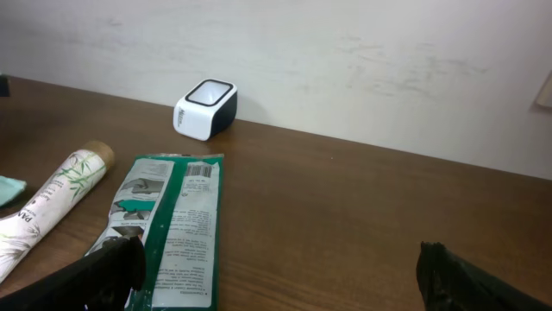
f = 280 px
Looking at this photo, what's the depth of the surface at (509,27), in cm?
About 45.4 cm.
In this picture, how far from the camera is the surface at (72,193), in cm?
About 33.0 cm.
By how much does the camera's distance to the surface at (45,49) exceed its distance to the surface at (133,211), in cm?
About 38.4 cm.
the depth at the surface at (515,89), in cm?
About 49.3 cm.
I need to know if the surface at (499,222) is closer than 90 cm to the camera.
Yes.
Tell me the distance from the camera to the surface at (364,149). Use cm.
About 58.7 cm.
